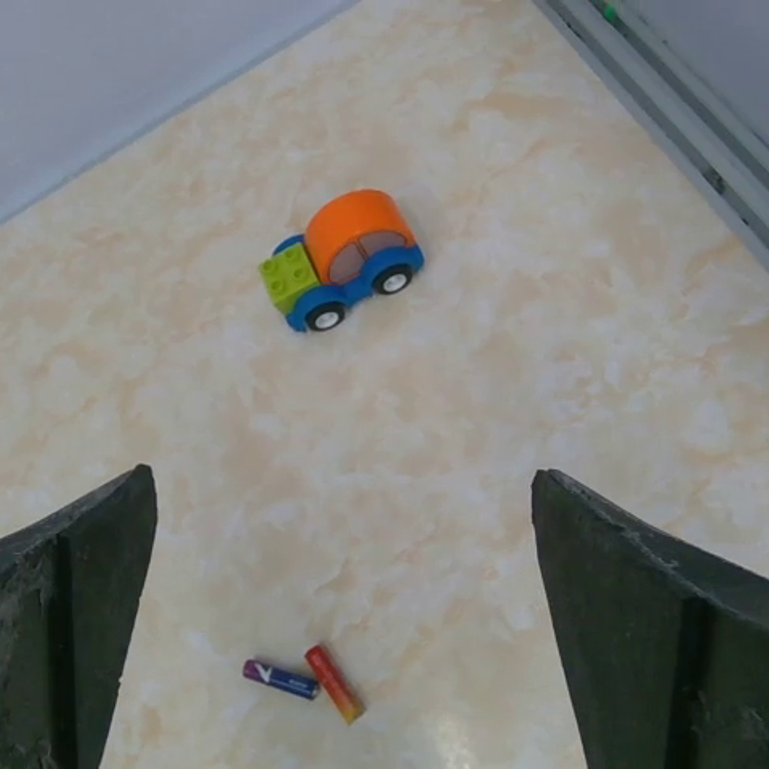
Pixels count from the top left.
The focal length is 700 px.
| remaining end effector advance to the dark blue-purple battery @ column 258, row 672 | 0.047 m. |
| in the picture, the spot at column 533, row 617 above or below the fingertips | Below. |
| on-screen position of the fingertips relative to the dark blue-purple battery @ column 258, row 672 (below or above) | Above. |
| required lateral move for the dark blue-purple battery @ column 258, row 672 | Left. |
